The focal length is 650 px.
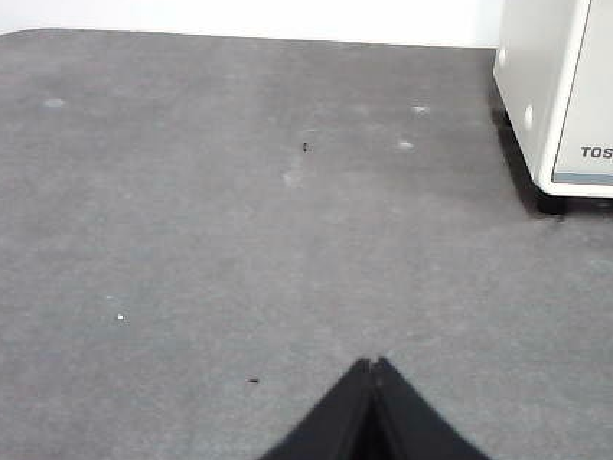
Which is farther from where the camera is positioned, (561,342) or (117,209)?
(117,209)

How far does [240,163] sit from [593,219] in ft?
0.786

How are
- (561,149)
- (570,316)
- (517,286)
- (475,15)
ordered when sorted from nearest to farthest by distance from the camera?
(570,316) → (517,286) → (561,149) → (475,15)

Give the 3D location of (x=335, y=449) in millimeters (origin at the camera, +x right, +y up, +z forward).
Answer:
(4, -31, 91)

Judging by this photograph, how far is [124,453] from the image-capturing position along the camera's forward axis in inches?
10.10

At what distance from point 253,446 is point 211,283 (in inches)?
4.33

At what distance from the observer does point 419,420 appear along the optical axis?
9.9 cm

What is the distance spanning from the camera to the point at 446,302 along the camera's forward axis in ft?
1.089

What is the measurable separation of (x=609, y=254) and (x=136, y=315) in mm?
262

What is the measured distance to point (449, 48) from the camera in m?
0.695

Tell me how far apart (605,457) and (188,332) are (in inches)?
7.49

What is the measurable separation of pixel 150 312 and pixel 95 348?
31 mm

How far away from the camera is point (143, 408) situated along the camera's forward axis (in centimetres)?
27.6

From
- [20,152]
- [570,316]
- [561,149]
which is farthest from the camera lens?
[20,152]

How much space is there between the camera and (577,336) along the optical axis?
307mm

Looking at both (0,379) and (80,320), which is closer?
(0,379)

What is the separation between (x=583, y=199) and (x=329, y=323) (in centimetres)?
21.1

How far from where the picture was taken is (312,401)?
0.907 ft

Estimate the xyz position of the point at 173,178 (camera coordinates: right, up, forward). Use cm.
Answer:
(-8.7, 3.4, 44.6)

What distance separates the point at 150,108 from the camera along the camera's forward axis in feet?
1.791

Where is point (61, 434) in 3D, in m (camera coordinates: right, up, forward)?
(-0.095, -0.080, 0.265)

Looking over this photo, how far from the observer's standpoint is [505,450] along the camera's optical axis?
0.252 meters

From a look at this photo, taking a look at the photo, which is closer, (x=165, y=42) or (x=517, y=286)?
(x=517, y=286)
